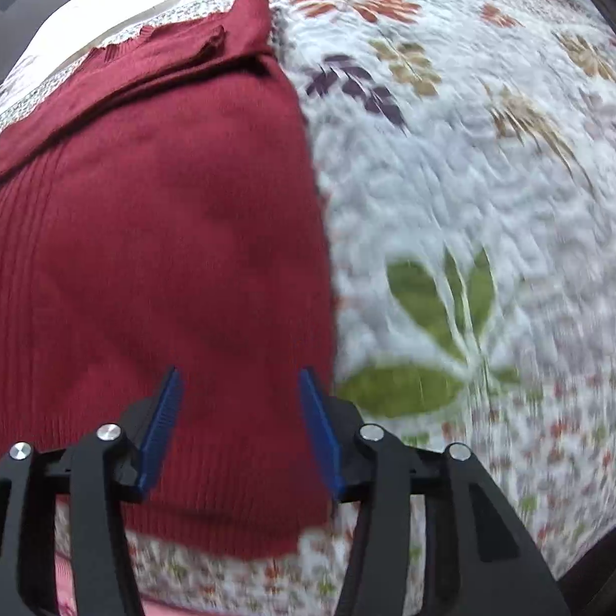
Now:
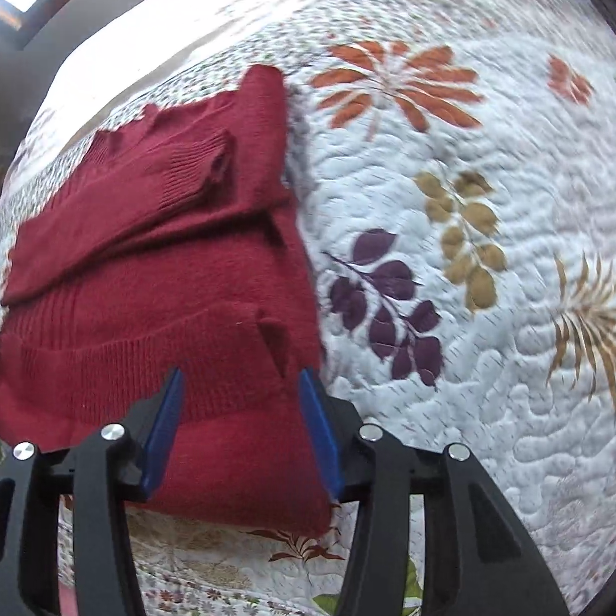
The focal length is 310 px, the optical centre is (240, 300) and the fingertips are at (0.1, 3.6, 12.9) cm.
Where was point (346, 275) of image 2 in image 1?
[320, 71]
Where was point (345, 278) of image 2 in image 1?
[320, 71]
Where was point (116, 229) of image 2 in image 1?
[113, 89]
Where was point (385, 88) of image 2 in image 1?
[347, 2]
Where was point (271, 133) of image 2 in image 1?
[259, 19]
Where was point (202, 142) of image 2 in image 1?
[196, 35]
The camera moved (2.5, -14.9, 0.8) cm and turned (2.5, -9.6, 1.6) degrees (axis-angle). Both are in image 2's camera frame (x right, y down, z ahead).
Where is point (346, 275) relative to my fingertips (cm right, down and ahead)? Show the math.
Same point in image 1: (320, 71)
Lens distortion: too large to triangulate
Estimated depth ≈ 16.5 cm
Right of the camera ≈ 5.9 cm
Down from the camera ≈ -1.4 cm
Offset = (right, down, depth) - fingertips = (5.9, -1.4, 16.5) - (0.1, 3.6, 12.9) = (5.8, -5.0, 3.6) cm
Between the fingers? no
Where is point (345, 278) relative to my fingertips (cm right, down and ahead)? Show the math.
Same point in image 1: (320, 71)
Lens distortion: too large to triangulate
Estimated depth ≈ 16.5 cm
Right of the camera ≈ 5.8 cm
Down from the camera ≈ -1.2 cm
Offset = (right, down, depth) - fingertips = (5.8, -1.2, 16.5) - (0.1, 3.6, 12.9) = (5.7, -4.8, 3.6) cm
Between the fingers? no
